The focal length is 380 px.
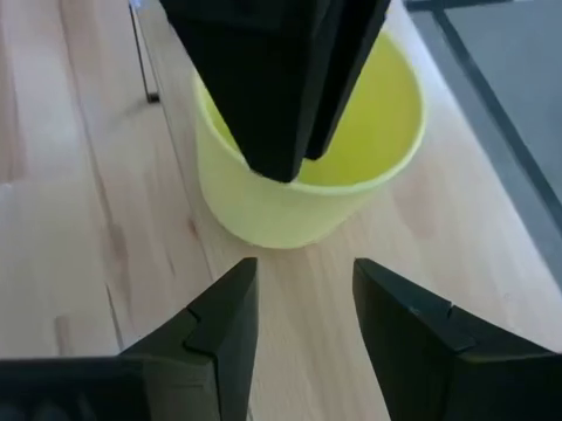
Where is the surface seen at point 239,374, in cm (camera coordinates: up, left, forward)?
(-3.2, 0.8, 7.3)

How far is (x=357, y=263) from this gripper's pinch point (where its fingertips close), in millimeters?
12

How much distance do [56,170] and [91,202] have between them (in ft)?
0.152

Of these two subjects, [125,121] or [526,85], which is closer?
[125,121]

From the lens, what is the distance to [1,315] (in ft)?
0.977

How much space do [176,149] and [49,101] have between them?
13.2 centimetres

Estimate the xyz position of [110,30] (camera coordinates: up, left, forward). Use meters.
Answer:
(0.196, 0.186, 0.411)

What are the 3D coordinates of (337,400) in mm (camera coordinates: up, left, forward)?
(-93, -28, 185)

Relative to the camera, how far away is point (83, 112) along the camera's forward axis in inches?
14.61

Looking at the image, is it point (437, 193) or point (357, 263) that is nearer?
point (357, 263)

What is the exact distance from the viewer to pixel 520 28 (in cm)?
190.6

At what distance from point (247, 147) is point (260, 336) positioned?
5.09 inches

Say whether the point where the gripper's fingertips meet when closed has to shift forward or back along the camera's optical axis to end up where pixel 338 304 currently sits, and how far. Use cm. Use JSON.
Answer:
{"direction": "forward", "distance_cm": 9.3}

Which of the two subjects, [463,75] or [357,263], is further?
[463,75]

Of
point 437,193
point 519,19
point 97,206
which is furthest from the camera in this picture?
point 519,19

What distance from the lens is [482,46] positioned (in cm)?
180.7

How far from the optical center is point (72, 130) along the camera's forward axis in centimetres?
36.2

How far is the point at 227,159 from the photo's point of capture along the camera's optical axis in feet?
0.394

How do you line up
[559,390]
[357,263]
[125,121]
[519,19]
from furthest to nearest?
[519,19] → [125,121] → [357,263] → [559,390]

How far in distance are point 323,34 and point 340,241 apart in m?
0.163

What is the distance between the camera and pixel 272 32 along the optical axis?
60 millimetres

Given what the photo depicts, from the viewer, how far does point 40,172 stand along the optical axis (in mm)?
343

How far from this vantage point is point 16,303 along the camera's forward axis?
303mm

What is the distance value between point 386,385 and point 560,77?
2294 mm

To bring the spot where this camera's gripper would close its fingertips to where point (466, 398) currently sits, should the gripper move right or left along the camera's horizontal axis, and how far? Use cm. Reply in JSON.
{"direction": "right", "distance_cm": 1.9}

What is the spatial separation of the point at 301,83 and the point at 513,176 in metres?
1.777

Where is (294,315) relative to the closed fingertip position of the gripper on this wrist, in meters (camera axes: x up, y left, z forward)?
(-0.036, 0.003, 0.087)
